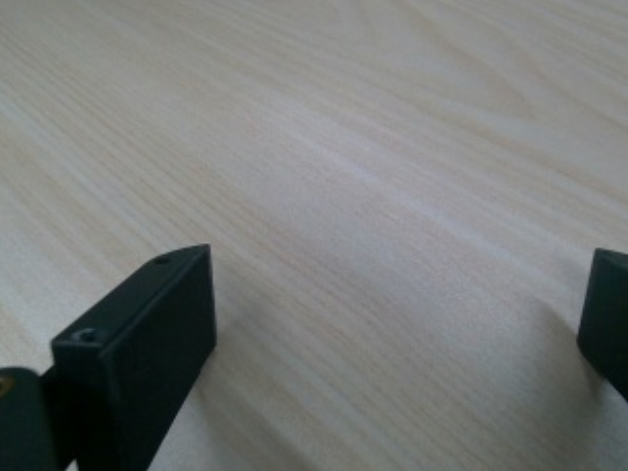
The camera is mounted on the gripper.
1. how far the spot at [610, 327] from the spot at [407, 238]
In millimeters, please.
About 48mm.
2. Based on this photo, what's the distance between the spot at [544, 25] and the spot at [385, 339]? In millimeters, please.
Best guess: 123mm.
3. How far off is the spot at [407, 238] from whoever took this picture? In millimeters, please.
110mm.
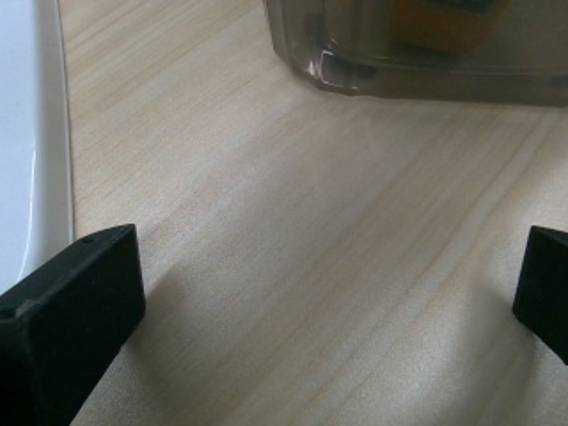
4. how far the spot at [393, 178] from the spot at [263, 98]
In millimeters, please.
About 50mm.
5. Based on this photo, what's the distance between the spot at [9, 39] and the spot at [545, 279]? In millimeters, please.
Best guess: 179mm.
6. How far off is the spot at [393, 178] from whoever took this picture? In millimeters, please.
113mm.
